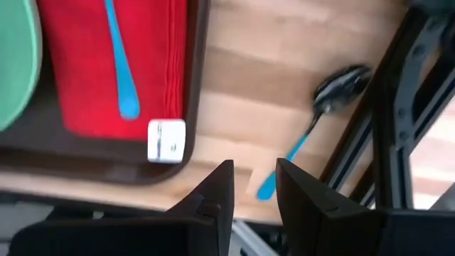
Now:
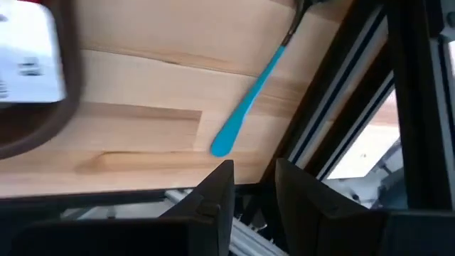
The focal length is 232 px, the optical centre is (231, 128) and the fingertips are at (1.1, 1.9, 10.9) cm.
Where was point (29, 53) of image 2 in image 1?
[175, 141]
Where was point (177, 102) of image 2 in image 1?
[238, 163]
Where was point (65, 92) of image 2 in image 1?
[182, 157]
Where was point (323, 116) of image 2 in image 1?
[340, 180]
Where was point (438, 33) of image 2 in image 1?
[394, 144]
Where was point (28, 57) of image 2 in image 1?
[174, 143]
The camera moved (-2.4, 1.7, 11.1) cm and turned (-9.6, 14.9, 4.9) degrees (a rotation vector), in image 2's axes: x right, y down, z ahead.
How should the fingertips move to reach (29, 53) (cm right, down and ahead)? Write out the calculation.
Same point in image 1: (175, 141)
Lens distortion: small
With the camera's turn undone = (175, 141) rotated by (9.6, -14.9, -4.9) degrees = (105, 109)
Shift in x = 105 - 29 = 76 px
Pixels from centre = 105 - 231 = -126 px
Depth = (focal length × move right - pixels from centre × move ahead) / shift = (232 × (-2.4) - (-126) × 11.1) / 76 = (-556.8 - (-1398.6)) / 76 = 841.8 / 76 = 11.1 cm
Right of the camera = (x - centre x) × depth / focal length = (29 - 231) × 11.1 / 232 = -9.7 cm
Down from the camera = (y - centre y) × depth / focal length = (53 - 128) × 11.1 / 232 = -3.6 cm
Offset = (right, down, depth) - fingertips = (-9.7, -3.6, 11.1) - (1.1, 1.9, 10.9) = (-10.8, -5.5, 0.2) cm
Between the fingers? no
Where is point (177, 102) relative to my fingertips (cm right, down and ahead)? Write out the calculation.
Same point in image 1: (238, 163)
Lens distortion: small
With the camera's turn undone = (238, 163) rotated by (9.6, -14.9, -4.9) degrees = (178, 126)
Shift in y = 126 - 102 = 24 px
Pixels from centre = 126 - 128 = -2 px
Depth = (focal length × move down - pixels from centre × move ahead) / shift = (232 × 1.7 - (-2) × 11.1) / 24 = (394.4 - (-22.2)) / 24 = 416.6 / 24 = 17.4 cm
Right of the camera = (x - centre x) × depth / focal length = (177 - 231) × 17.4 / 232 = -4.0 cm
Down from the camera = (y - centre y) × depth / focal length = (102 - 128) × 17.4 / 232 = -1.9 cm
Offset = (right, down, depth) - fingertips = (-4.0, -1.9, 17.4) - (1.1, 1.9, 10.9) = (-5.1, -3.8, 6.5) cm
Between the fingers? no
